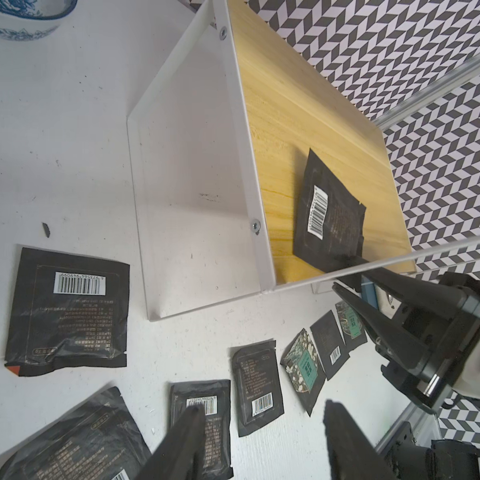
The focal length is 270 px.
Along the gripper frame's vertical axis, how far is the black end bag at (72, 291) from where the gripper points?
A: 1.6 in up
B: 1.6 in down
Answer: B
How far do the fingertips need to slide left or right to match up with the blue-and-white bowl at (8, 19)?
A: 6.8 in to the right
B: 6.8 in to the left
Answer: B
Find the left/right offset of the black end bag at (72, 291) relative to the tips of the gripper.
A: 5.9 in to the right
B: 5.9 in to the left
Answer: B
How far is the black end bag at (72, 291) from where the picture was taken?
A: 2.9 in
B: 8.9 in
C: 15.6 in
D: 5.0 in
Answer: B
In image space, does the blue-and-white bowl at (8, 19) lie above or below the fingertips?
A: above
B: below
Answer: A
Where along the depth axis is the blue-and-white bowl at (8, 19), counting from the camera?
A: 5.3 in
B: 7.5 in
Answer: B
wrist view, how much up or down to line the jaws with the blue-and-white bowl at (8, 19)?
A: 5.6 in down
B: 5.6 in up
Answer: B
